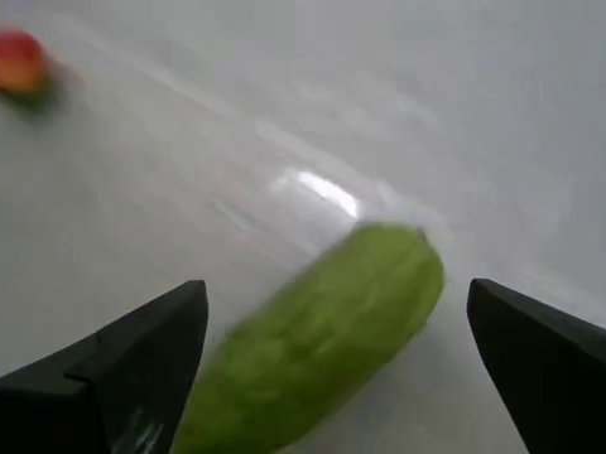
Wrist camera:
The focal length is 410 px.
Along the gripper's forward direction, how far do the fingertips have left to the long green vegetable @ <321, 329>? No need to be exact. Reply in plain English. The forward offset of the long green vegetable @ <321, 329> from the gripper's fingertips along the approach axis is 0.02 m.
